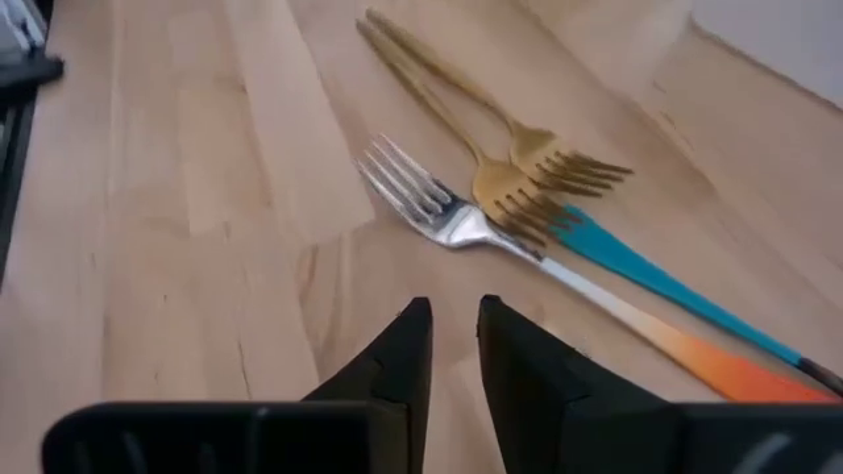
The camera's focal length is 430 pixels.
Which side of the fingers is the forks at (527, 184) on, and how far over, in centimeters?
Right 3.9 centimeters
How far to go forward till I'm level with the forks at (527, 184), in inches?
~3.9 inches
